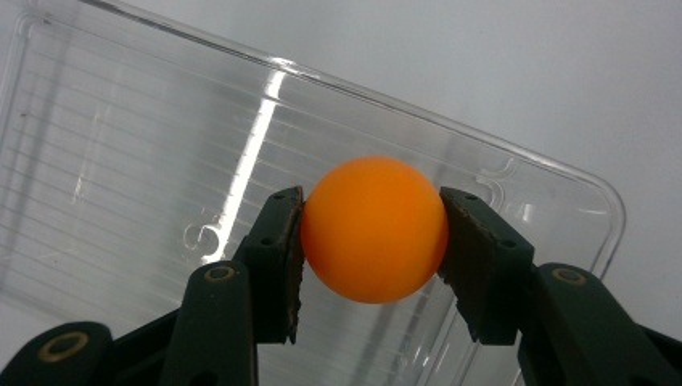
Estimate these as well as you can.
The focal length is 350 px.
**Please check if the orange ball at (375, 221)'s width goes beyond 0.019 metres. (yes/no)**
Yes.

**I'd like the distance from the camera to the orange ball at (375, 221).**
About 2.9 inches.

